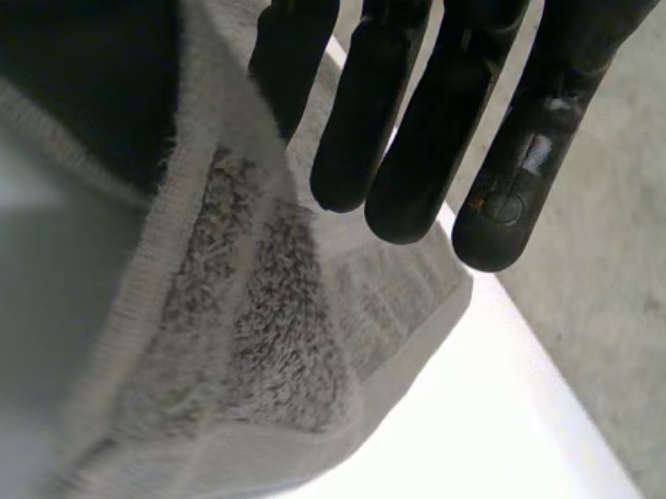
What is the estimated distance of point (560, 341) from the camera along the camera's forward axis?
0.57 m

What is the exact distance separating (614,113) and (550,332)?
21.8cm

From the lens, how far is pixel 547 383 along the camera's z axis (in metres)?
0.52

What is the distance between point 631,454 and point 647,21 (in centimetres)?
40.5

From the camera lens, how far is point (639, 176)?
0.54m

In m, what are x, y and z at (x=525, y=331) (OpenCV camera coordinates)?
(0.189, 0.081, 0.567)

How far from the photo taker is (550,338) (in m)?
0.58

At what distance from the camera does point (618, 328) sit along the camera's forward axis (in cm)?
55.2

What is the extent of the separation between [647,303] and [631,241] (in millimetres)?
60

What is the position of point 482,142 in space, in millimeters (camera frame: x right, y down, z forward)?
(151, -108, 585)

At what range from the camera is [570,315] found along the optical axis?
569 millimetres

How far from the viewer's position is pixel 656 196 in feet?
1.74

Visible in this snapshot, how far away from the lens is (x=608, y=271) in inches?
21.71

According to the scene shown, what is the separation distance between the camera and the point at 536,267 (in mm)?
579

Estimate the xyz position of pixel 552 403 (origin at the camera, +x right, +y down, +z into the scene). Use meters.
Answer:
(0.186, 0.131, 0.489)
